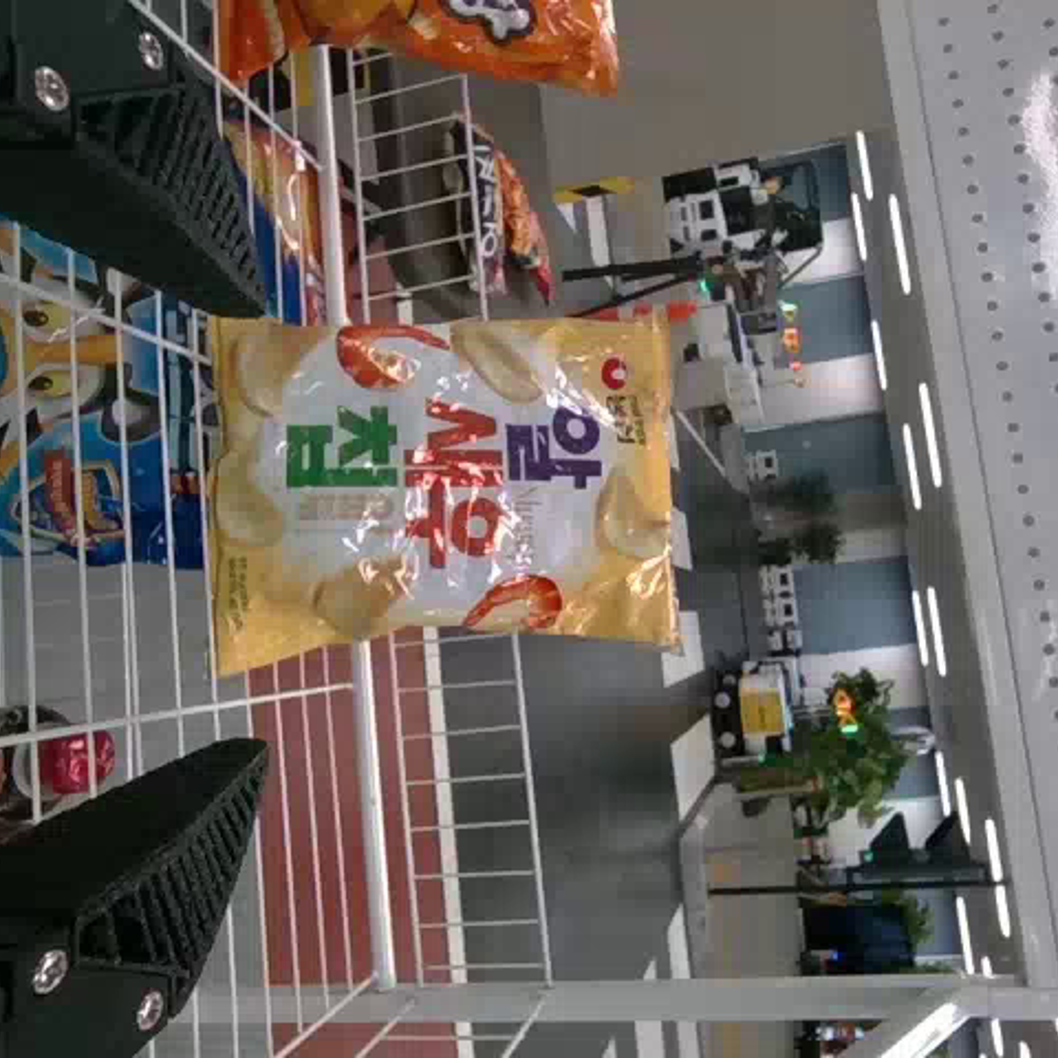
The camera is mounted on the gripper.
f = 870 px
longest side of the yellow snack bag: 22.3 cm
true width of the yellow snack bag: 14.9 cm
